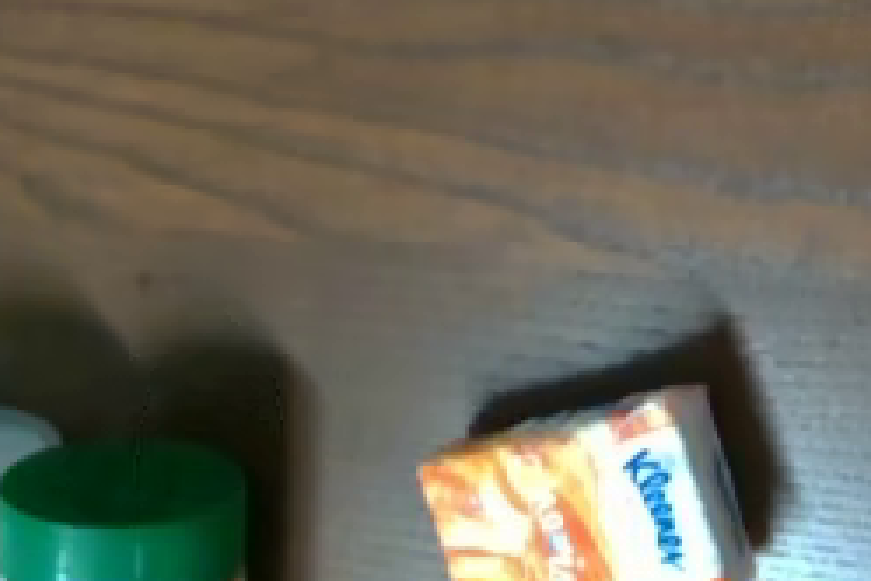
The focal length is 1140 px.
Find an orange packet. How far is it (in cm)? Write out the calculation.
Position in the image: (582, 502)
Edge pixels: (449, 565), (730, 493)
Span in the image = sqrt((730 - 449)^2 + (565 - 493)^2) = 290 px
Physical span ≈ 7.4 cm
Distance from the camera = focal length * physical span / span in the image = 1140 * 7.4 / 290 = 29.1 cm
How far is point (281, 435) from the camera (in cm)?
33.4
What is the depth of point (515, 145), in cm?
29.0
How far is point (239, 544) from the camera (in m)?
0.32
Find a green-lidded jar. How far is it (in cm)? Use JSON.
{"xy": [124, 509], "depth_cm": 29.7}
